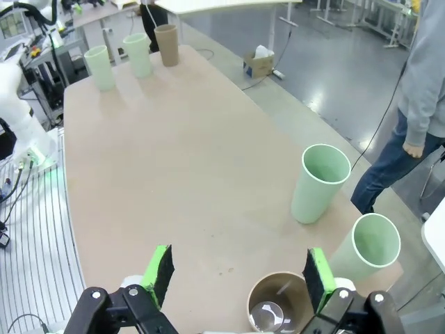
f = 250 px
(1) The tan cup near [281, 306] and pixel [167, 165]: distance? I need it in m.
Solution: Approximately 0.42 metres.
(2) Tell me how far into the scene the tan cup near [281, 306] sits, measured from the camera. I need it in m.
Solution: 0.37 metres from the camera.
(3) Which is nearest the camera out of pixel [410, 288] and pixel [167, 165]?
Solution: Pixel [167, 165] is the nearer one.
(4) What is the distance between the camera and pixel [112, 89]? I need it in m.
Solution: 0.96 metres.
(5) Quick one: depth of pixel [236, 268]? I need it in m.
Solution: The depth is 0.44 metres.
